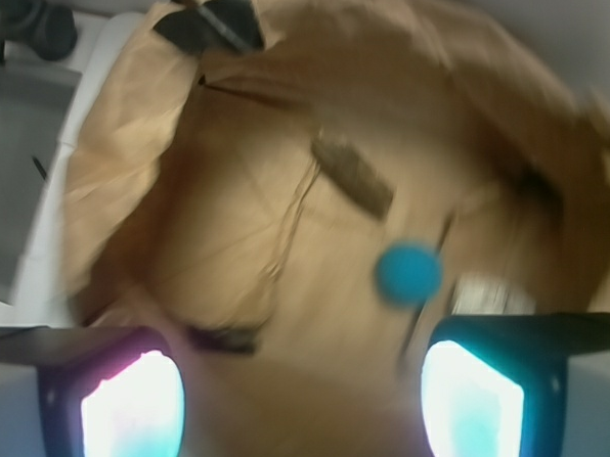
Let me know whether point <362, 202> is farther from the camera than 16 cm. Yes
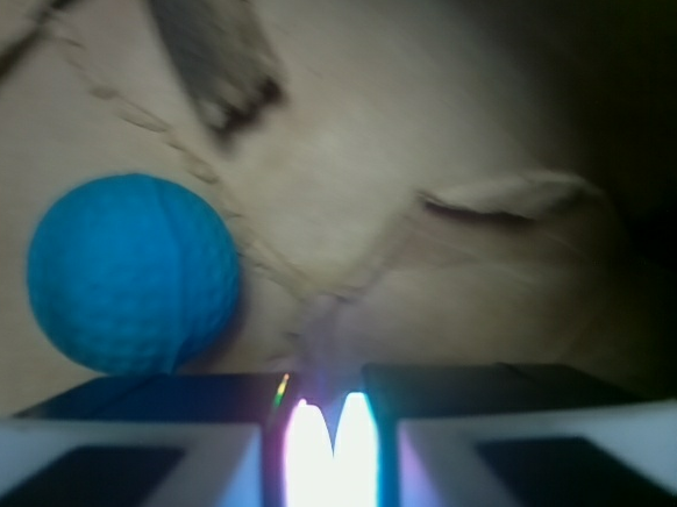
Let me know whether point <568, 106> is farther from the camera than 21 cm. No
